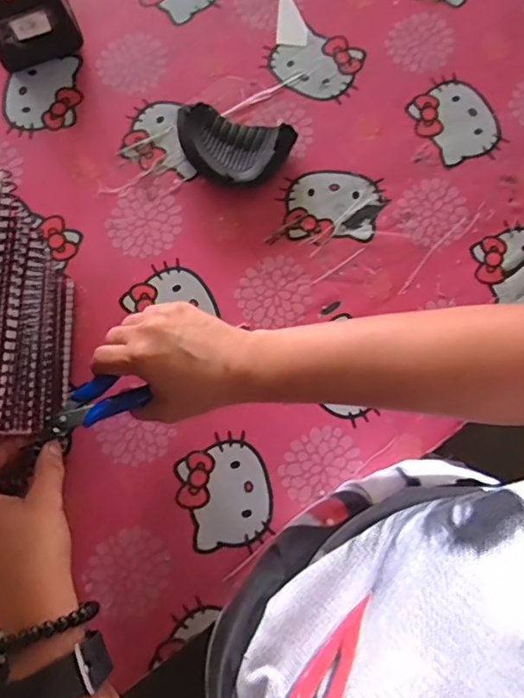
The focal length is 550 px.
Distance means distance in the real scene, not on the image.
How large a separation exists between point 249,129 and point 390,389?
269 millimetres

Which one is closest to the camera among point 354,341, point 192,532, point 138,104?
point 354,341

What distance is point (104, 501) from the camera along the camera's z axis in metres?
0.444

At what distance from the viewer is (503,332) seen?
357 mm

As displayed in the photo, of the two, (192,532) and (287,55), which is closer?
(192,532)

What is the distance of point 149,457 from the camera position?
0.453 m

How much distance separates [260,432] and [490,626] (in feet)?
0.876

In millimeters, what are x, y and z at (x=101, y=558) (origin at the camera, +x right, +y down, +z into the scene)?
(-128, 164, 439)

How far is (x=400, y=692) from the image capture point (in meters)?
0.224

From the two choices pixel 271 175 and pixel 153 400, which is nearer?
pixel 153 400

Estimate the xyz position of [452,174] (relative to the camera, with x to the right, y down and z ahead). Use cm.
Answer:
(17.3, -16.1, 51.7)

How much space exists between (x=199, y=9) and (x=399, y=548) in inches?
19.85

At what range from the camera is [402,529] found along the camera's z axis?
0.297m

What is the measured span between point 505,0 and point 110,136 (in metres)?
0.408

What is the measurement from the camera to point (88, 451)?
447mm

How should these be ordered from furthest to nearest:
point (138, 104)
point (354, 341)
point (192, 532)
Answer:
point (138, 104)
point (192, 532)
point (354, 341)

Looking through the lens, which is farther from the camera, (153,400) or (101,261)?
(101,261)

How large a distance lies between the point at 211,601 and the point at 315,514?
113mm

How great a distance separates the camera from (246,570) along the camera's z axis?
0.449 meters

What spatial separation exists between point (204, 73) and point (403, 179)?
21.3 cm

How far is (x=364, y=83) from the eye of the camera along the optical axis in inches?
20.33

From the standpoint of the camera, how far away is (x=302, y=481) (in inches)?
18.31

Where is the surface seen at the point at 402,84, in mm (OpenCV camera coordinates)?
(132, -253, 525)
